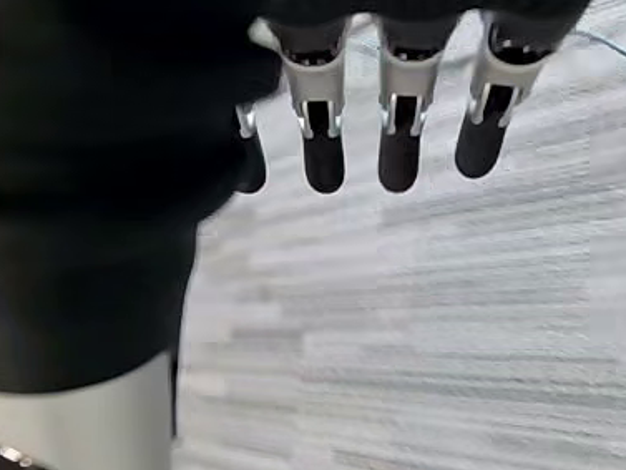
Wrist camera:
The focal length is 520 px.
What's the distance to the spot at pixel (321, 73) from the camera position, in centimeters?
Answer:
Somewhere near 13.1 centimeters.
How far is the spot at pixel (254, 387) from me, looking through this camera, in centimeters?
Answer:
The spot at pixel (254, 387) sits about 86.2 centimeters away.
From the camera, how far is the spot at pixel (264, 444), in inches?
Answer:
Roughly 32.3 inches from the viewpoint.
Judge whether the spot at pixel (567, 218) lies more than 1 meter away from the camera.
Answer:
No
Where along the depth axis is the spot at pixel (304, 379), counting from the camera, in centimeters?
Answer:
About 80.8 centimeters.
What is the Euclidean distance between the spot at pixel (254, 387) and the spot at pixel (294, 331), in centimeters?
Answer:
I'd say 12.4 centimeters.
